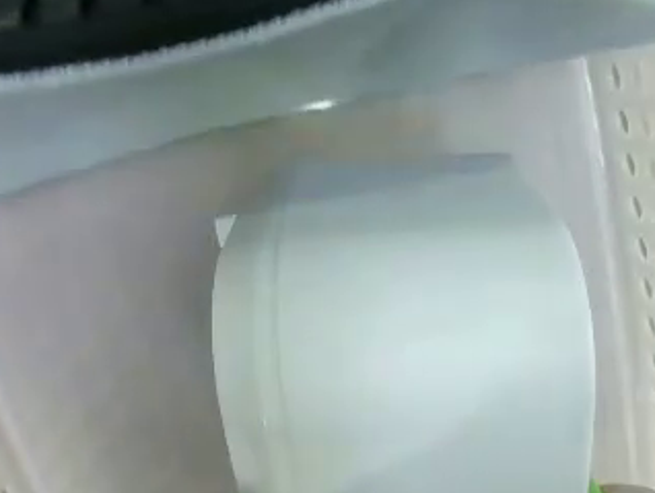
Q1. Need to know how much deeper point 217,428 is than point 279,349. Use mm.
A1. approx. 124 mm

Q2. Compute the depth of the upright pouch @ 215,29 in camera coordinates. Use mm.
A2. approx. 85 mm

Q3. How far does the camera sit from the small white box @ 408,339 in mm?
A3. approx. 85 mm

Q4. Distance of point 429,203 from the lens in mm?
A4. approx. 97 mm

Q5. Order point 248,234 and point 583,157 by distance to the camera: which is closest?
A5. point 248,234

